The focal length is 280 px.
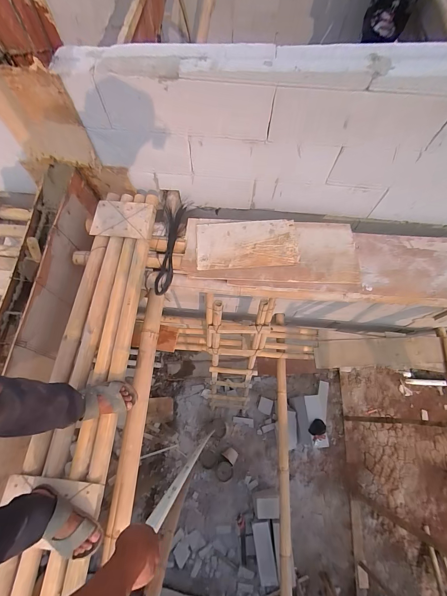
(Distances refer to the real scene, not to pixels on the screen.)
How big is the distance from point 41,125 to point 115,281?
66.1 cm

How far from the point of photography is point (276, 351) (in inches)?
110.77

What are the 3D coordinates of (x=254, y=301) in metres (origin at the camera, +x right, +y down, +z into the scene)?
(0.319, 0.035, 2.901)

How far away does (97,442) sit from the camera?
91.1cm

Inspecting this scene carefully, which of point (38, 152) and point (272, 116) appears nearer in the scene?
point (272, 116)

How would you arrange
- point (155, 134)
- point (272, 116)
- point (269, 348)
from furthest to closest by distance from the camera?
point (269, 348), point (155, 134), point (272, 116)

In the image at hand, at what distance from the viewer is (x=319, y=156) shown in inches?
44.80

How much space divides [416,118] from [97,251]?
50.36 inches

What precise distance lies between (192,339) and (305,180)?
188.5 centimetres

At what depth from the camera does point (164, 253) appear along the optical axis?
4.115 feet

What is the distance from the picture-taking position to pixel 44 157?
1.21 metres

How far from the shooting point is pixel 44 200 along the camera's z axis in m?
1.17

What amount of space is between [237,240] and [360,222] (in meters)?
0.75

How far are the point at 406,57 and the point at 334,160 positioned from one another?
36.1 cm

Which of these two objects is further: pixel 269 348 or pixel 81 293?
pixel 269 348

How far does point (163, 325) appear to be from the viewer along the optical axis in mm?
2798

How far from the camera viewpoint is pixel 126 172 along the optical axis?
4.145 feet

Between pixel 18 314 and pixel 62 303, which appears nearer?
pixel 18 314

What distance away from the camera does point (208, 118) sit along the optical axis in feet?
3.30

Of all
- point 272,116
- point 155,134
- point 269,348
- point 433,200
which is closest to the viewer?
point 272,116

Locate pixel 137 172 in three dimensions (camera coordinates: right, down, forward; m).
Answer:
(-0.390, -0.569, 1.261)

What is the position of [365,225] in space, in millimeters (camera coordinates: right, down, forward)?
(768, -392, 1505)

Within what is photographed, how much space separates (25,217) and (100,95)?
0.69 meters
